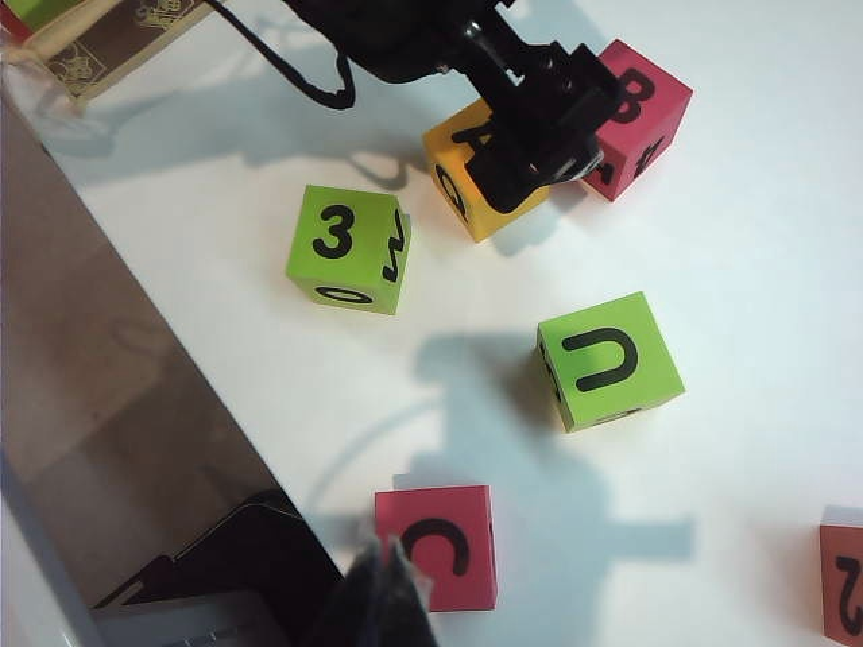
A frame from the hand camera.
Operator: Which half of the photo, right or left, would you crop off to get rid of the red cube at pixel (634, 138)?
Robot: right
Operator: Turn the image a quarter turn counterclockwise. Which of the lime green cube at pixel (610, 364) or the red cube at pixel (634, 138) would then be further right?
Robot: the lime green cube
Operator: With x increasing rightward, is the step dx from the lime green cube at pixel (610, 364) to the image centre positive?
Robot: no
